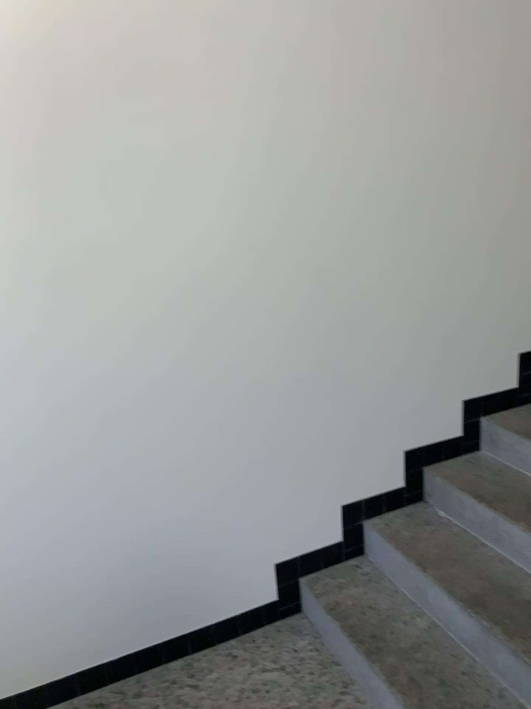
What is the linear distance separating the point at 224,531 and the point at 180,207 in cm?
114

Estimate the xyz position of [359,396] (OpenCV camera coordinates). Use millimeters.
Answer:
(361, 187, 2230)

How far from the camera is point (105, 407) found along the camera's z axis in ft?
6.00

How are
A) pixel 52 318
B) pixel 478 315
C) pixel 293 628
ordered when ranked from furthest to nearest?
pixel 478 315 > pixel 293 628 > pixel 52 318

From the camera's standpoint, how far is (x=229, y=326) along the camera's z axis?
6.39 feet

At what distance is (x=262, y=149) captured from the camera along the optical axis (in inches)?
73.3

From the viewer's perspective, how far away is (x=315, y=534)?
2.28 meters

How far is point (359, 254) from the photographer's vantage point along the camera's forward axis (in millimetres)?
2096

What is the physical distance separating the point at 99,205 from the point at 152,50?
18.1 inches

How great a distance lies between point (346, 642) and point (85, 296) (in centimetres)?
142

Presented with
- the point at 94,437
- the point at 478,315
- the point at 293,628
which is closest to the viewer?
the point at 94,437

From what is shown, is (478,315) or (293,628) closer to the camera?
(293,628)

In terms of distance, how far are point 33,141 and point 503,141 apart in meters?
1.70

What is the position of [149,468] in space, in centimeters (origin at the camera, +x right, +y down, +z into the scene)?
(-38, 40, 193)

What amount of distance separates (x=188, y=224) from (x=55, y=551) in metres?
1.11

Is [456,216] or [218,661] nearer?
[218,661]

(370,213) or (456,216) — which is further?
(456,216)

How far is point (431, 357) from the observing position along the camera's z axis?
234cm

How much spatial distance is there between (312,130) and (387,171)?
1.07 ft

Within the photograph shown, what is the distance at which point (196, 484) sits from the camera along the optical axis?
2020mm

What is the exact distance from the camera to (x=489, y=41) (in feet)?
6.98

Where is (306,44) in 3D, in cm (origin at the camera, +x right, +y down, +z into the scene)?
(13, -95, 185)

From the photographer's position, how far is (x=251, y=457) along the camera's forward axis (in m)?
2.09
